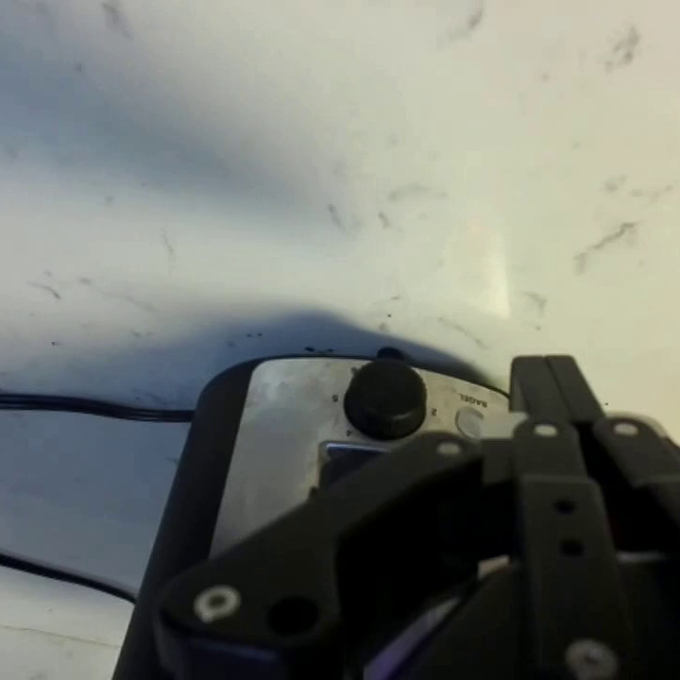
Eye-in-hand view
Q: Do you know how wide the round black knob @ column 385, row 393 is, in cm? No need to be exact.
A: 3 cm.
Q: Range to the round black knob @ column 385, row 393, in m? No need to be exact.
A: 0.23 m.
